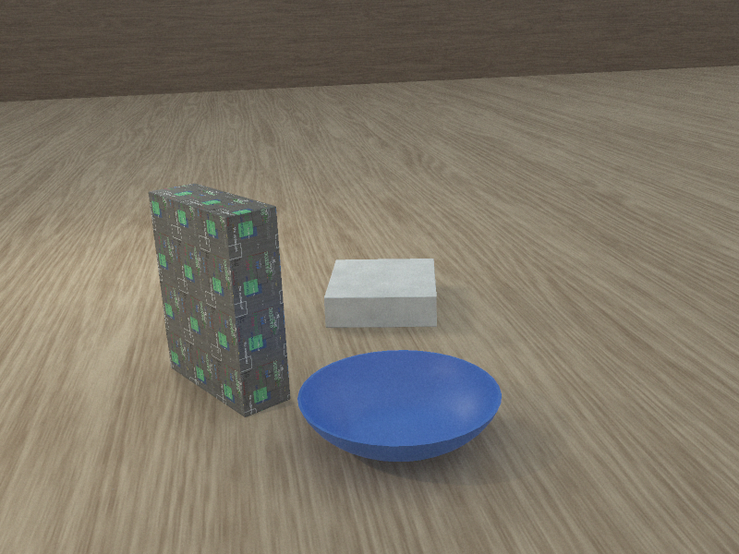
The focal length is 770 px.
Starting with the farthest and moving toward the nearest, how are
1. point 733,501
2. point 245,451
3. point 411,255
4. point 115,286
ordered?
point 411,255 > point 115,286 > point 245,451 > point 733,501

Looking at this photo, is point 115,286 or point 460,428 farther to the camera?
point 115,286

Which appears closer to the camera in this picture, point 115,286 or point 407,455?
point 407,455

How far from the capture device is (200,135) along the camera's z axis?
2.683m

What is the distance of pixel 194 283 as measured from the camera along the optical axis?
0.800 m

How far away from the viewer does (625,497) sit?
63.9 centimetres

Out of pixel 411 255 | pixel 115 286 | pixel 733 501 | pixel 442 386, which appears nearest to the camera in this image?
pixel 733 501

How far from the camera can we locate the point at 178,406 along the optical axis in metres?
0.813

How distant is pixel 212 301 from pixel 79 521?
0.793ft

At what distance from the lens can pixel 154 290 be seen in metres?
1.165

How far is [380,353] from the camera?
819mm

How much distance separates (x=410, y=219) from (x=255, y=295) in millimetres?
787

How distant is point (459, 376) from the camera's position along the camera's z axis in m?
0.791

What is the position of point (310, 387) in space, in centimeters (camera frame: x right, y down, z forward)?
(-5.8, 10.9, 76.1)

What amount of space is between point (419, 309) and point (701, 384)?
342 millimetres

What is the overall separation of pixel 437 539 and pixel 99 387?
0.451 meters

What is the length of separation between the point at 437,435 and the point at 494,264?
1.772 feet

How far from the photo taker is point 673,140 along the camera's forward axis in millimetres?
2260

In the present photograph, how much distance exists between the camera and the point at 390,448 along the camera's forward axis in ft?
2.114

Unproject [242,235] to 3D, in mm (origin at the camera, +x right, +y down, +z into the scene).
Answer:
(-121, -39, 734)

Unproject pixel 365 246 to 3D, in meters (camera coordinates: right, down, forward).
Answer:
(-0.007, -0.054, 1.348)

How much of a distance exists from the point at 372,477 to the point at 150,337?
0.437m

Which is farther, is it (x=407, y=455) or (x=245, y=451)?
(x=245, y=451)
